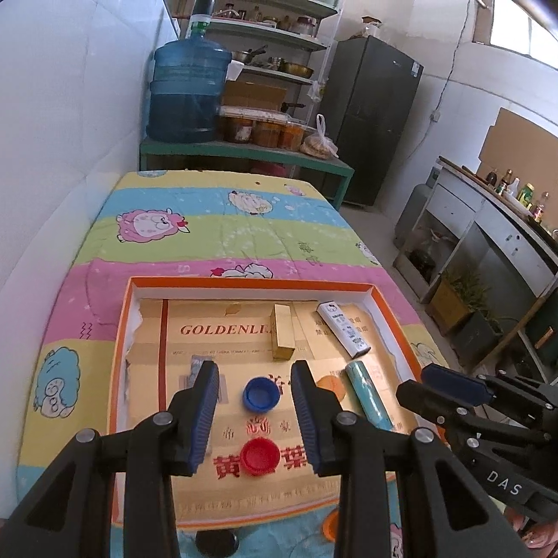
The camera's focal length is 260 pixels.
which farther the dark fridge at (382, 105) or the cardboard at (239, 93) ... The dark fridge.
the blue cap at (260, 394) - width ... 31 mm.
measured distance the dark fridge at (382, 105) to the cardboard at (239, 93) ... 1361 mm.
